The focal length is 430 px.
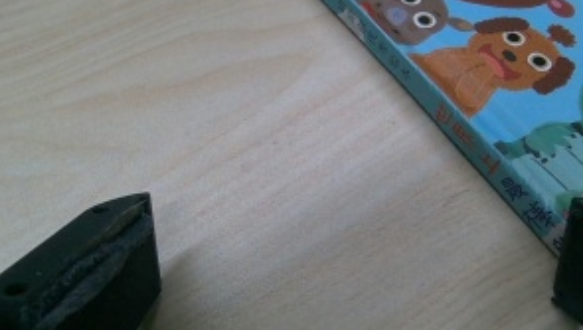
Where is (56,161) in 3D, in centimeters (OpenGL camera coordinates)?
(-6.3, 0.1, -11.9)

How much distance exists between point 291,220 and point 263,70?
0.049 meters

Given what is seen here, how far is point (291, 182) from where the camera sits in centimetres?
11.0

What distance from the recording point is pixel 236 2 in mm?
144

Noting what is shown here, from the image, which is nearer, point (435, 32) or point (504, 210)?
point (504, 210)

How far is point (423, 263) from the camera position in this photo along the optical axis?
3.79 inches

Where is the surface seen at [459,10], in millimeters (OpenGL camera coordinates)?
(49, 45, -125)

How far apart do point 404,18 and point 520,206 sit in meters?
0.062

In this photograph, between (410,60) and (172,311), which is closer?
(172,311)

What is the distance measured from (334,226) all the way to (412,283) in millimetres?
22

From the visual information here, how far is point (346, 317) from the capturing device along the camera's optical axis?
92mm

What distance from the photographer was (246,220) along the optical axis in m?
0.105

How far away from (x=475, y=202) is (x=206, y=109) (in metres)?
0.076

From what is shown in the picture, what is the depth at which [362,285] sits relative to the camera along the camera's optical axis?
0.095 metres

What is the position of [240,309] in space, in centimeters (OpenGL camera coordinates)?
(-1.1, -3.2, -9.5)

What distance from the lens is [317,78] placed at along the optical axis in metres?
0.126

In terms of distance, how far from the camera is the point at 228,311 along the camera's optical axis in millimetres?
95

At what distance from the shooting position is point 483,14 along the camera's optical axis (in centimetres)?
12.4

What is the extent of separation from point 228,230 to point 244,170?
0.054 feet

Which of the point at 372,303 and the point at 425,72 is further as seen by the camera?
the point at 425,72
